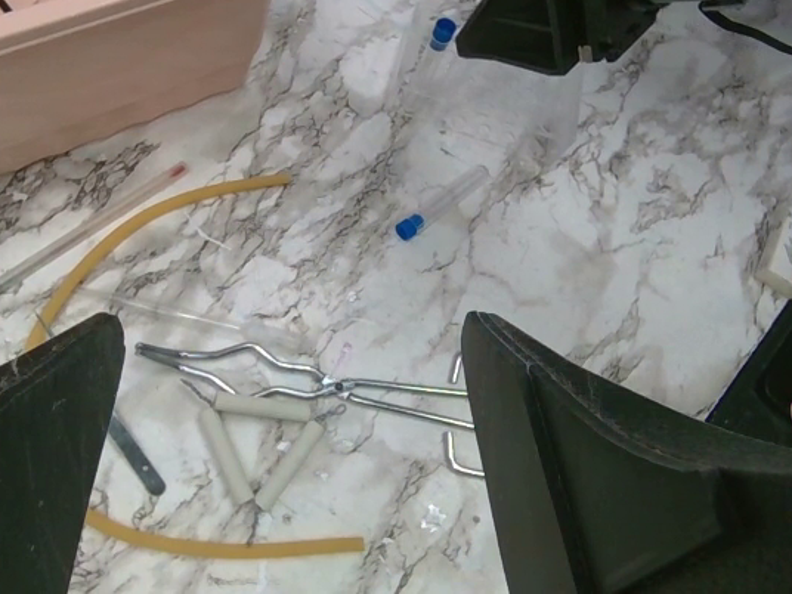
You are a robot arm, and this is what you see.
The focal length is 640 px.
**Question:** Were the wrist camera rolled upside down about its lens axis, would the curved tan rubber tube near (x=192, y=548) show up to the left or right of the blue cap near (x=410, y=228)?
A. right
B. left
**Answer:** A

**Question:** Which direction, left or right, should a viewer glance to move from the blue cap near (x=410, y=228) over to the curved tan rubber tube near (x=192, y=548) in this picture?
A. right
B. left
**Answer:** B

